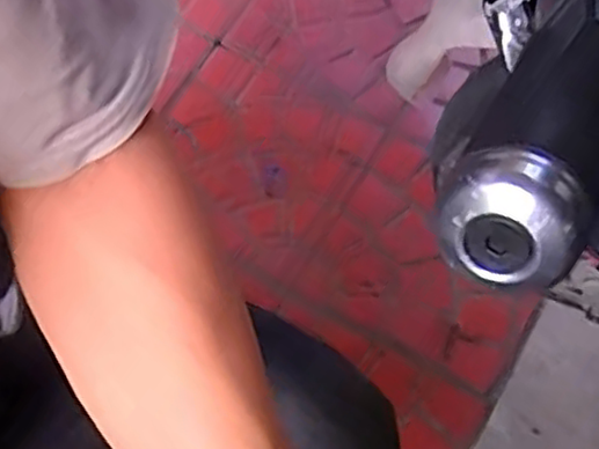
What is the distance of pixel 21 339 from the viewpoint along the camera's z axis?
487 mm

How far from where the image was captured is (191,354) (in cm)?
35.7

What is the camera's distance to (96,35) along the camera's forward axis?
32.4 cm

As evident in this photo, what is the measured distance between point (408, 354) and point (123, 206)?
1.743 feet

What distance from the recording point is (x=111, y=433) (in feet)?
1.224

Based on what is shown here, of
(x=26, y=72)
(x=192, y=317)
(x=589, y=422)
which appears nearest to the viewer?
(x=26, y=72)

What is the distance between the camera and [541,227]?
15.6 centimetres

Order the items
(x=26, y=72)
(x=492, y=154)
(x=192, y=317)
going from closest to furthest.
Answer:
(x=492, y=154) < (x=26, y=72) < (x=192, y=317)

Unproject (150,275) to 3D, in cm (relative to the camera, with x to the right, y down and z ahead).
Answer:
(-6.9, 2.5, 35.6)

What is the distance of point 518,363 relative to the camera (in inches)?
32.13

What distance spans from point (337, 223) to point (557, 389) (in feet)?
1.015

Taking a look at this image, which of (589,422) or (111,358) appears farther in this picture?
(589,422)

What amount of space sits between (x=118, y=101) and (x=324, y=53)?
0.698 m

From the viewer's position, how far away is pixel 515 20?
0.264 m

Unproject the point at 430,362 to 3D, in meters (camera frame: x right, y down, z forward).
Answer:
(0.140, 0.150, 0.814)

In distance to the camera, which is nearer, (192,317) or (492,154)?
(492,154)

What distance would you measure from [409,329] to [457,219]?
69.3cm

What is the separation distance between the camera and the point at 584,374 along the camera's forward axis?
833 mm

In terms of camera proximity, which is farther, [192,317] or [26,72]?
[192,317]

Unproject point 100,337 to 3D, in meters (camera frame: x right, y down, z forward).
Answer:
(-0.095, 0.054, 0.363)

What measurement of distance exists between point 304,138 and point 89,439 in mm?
537

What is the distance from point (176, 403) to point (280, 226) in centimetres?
56.1

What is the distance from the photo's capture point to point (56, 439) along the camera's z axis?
49.2cm
